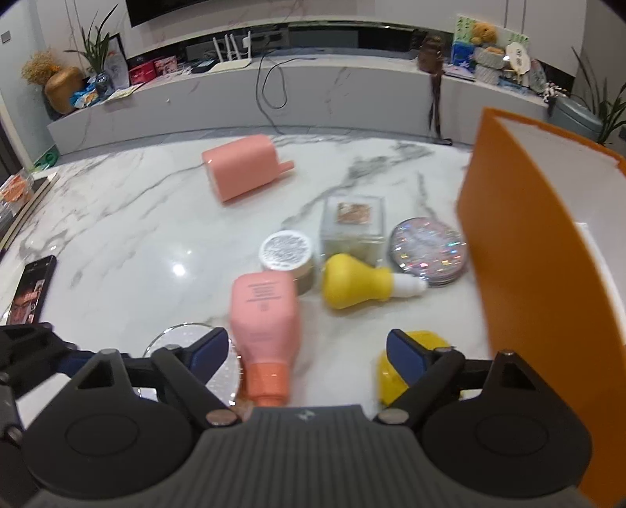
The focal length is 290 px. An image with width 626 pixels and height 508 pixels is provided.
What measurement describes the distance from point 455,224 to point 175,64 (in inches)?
69.61

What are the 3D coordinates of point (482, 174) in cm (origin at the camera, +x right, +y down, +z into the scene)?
(14.7, -7.5, 20.9)

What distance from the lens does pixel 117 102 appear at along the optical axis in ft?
4.07

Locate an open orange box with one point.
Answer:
[520,250]

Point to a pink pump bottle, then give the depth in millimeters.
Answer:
[265,313], 173 millimeters

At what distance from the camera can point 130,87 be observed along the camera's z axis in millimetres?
1275

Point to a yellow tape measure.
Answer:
[391, 375]

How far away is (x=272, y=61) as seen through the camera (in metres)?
1.11

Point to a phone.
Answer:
(31, 289)

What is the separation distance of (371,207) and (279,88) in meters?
1.19

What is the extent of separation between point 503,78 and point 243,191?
137.3 centimetres

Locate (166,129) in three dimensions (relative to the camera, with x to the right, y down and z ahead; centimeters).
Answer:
(-79.5, -74.1, 138.0)

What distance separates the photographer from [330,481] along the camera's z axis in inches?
1.44

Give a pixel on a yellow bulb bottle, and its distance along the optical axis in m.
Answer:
(358,281), 0.196 m

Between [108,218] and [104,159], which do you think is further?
[104,159]

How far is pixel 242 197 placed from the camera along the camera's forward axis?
312 millimetres

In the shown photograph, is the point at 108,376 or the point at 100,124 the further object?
the point at 100,124

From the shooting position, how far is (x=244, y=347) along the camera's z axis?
0.17 meters

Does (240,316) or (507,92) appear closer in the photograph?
(240,316)

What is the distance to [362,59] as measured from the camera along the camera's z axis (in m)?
1.10

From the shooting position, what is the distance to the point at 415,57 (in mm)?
1132

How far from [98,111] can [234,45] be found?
3.145 feet
